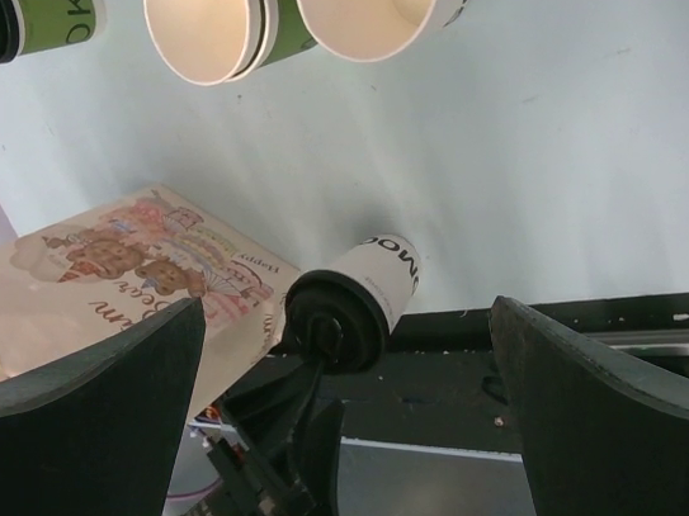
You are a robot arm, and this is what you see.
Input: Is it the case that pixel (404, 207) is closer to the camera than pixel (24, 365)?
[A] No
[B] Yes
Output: [A]
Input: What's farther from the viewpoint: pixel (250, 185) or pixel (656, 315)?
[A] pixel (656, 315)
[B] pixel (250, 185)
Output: [B]
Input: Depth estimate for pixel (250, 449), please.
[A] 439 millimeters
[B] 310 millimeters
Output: [B]
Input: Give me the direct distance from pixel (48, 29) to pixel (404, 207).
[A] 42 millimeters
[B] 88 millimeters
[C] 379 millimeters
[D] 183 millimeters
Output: [C]
